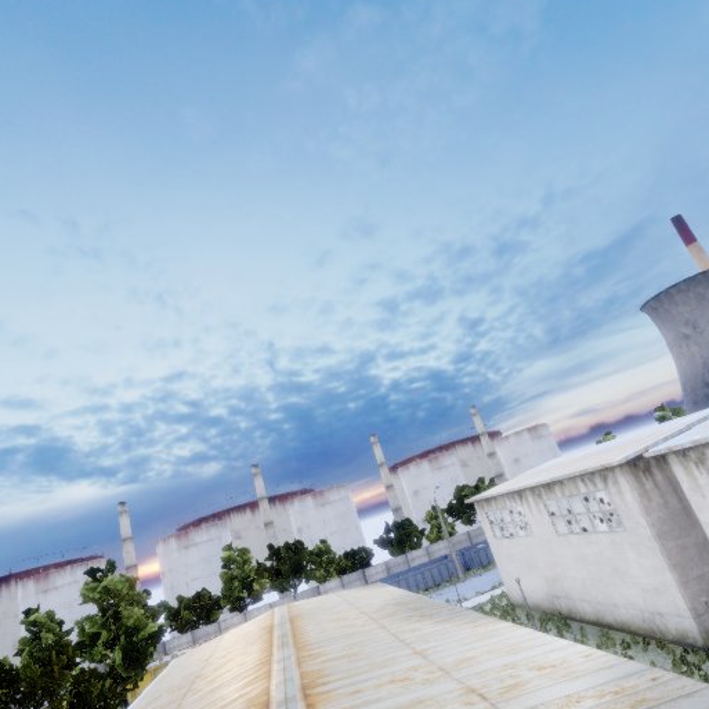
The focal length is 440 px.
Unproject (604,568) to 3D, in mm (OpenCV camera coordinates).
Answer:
(12802, 11085, 21530)

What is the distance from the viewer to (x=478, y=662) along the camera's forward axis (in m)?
9.69

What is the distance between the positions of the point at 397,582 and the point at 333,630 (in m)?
34.3

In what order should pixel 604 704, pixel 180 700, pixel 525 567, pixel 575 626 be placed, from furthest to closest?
pixel 525 567
pixel 575 626
pixel 180 700
pixel 604 704

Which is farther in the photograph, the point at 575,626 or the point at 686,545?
the point at 575,626

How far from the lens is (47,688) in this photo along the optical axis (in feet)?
62.9

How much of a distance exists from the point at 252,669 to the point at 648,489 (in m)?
18.0

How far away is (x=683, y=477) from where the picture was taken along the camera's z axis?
54.3 ft

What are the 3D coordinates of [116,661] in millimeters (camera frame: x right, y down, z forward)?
(-14038, 18369, 25562)

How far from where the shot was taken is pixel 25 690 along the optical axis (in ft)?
62.6

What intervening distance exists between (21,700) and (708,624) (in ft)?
97.9

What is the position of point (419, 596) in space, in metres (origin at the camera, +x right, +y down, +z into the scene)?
(3.11, 11.60, 20.18)

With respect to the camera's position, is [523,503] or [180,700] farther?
[523,503]

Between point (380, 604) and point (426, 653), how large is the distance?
9697 mm

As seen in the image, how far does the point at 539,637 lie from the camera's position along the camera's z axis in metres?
10.6

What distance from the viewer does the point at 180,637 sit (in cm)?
4759

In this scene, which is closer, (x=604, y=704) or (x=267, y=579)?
(x=604, y=704)

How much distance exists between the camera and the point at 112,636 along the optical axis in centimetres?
2736

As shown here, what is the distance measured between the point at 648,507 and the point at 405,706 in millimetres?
16235

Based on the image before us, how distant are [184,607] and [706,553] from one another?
55.2 metres

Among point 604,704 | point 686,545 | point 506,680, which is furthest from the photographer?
point 686,545

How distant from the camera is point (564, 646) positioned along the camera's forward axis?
9610 millimetres

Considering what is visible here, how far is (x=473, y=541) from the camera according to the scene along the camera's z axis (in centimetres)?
5666
